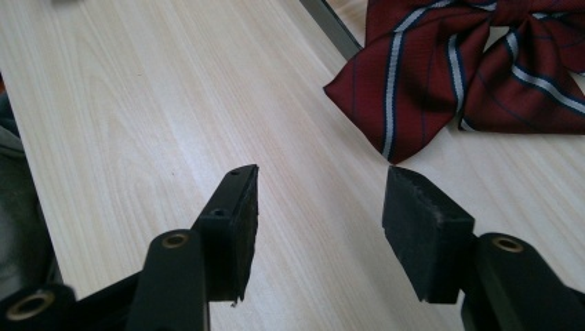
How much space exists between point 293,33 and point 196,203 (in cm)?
13.1

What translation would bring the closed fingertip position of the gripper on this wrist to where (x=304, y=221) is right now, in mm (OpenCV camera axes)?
(-2, 26, 64)

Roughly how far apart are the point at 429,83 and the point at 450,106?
18 mm

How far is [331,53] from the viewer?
7.82 inches

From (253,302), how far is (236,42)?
0.562 ft

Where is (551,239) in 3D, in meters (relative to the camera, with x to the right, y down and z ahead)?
(0.136, 0.039, 0.156)

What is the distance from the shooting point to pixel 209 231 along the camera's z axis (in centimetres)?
7.1

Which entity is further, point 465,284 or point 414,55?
point 414,55

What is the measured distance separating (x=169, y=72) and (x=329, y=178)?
13.7 centimetres

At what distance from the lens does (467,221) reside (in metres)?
0.068

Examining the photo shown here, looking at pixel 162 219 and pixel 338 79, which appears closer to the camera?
pixel 338 79

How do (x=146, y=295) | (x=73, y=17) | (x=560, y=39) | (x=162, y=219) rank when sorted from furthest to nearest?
(x=73, y=17)
(x=162, y=219)
(x=560, y=39)
(x=146, y=295)

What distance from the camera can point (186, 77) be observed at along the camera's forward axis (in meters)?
0.211

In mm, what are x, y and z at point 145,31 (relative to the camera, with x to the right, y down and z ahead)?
(-111, -102, 226)

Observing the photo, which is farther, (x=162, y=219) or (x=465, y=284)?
(x=162, y=219)

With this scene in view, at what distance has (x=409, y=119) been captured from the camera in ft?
0.530

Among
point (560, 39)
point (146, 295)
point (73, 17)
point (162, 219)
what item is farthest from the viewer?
point (73, 17)

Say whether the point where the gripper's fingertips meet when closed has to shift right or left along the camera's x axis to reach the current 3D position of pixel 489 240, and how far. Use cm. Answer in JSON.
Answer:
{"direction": "right", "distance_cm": 3.6}

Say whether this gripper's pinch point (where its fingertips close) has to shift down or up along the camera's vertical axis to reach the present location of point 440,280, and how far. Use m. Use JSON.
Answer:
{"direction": "down", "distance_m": 0.022}

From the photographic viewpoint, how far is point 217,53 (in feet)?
0.695

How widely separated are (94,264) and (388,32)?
0.733 feet

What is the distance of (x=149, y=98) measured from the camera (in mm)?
212

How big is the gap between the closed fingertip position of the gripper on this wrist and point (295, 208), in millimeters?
70

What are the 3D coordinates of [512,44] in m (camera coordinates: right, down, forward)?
(0.111, -0.061, 0.149)

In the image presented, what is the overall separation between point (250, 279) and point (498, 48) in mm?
182

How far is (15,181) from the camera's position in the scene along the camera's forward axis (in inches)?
10.52

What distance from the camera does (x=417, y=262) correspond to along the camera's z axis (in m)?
0.080
